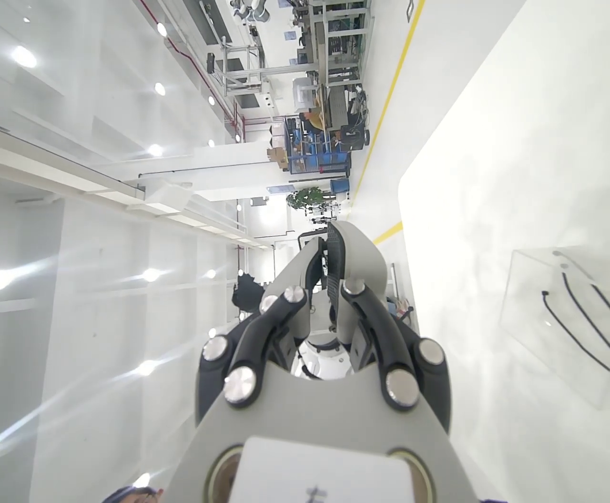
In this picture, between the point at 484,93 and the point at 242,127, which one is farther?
the point at 242,127

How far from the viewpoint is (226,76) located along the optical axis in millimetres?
3573

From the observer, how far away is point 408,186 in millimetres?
562

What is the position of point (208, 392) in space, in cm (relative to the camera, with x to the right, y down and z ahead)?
(-3.3, 4.5, 6.0)

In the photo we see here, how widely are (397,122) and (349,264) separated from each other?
2672mm

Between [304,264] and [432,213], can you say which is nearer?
[304,264]

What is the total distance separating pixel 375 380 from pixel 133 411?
19.055ft

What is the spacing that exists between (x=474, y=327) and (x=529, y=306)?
0.11m

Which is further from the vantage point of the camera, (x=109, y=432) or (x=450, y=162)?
(x=109, y=432)

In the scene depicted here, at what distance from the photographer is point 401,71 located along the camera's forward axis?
2.10 m

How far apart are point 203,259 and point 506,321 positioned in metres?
6.89

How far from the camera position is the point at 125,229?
14.524ft

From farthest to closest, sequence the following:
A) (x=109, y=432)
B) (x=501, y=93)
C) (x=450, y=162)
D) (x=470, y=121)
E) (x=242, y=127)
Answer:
(x=242, y=127) → (x=109, y=432) → (x=450, y=162) → (x=470, y=121) → (x=501, y=93)

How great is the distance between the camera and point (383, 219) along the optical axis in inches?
124.91

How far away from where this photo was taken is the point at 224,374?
6.4 cm

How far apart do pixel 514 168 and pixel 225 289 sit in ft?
23.63

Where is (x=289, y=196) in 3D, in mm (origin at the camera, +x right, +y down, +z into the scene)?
(-988, -1136, 6288)

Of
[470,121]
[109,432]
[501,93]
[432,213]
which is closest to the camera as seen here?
[501,93]

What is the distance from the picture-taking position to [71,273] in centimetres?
349.1

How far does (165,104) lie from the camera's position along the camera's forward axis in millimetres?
5299

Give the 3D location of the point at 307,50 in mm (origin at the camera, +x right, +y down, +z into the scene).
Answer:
(-254, -2959, 3393)

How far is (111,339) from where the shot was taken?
3.70 metres

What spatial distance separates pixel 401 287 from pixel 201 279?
17.890 ft
